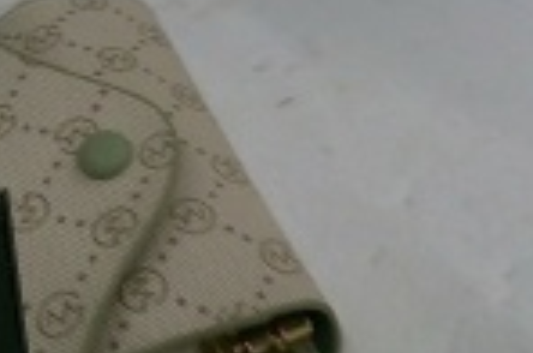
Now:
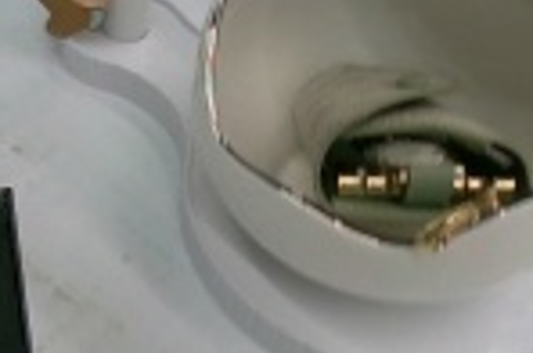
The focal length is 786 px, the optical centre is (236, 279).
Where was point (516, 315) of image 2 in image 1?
out of view
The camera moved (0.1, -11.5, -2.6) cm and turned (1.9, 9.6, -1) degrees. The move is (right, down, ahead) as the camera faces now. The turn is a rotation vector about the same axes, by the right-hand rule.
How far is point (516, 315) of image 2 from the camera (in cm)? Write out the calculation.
In image 1: out of view, so can't triangulate
Estimated depth ≈ 27.9 cm
